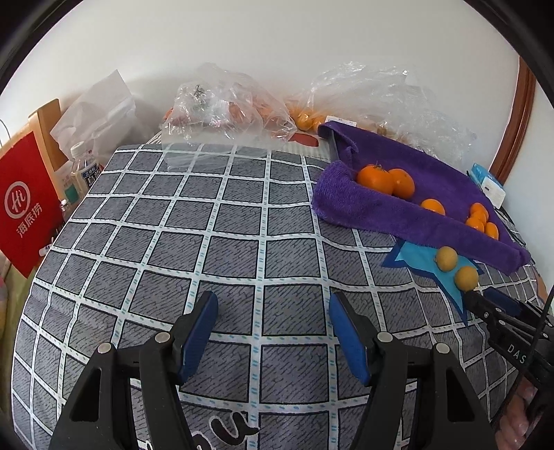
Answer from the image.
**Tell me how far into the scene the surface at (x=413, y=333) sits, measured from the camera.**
Somewhere near 11.8 cm.

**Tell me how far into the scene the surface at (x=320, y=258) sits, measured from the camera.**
Somewhere near 15.2 cm.

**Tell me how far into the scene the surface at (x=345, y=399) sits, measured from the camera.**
Somewhere near 8.8 cm.

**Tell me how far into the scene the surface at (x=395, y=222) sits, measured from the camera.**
Somewhere near 17.5 cm.

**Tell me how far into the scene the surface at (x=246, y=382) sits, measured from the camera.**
Somewhere near 9.3 cm.

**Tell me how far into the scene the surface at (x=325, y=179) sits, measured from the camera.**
Somewhere near 17.4 cm.

